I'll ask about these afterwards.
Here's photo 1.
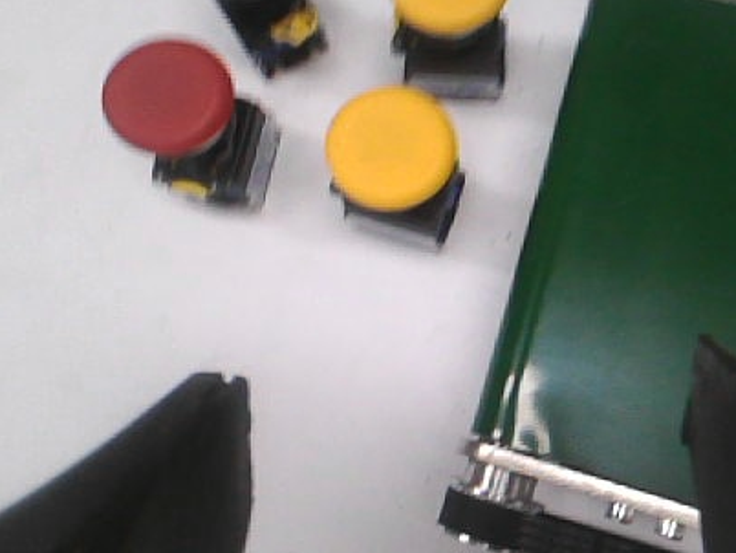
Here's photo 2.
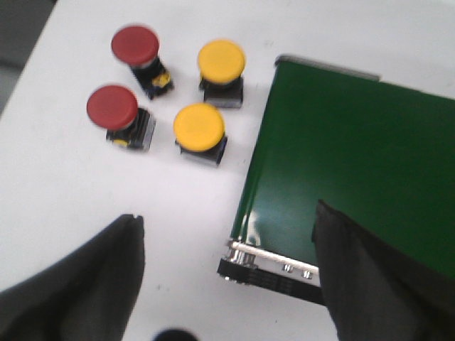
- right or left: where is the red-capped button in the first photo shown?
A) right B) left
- B
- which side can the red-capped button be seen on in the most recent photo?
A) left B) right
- A
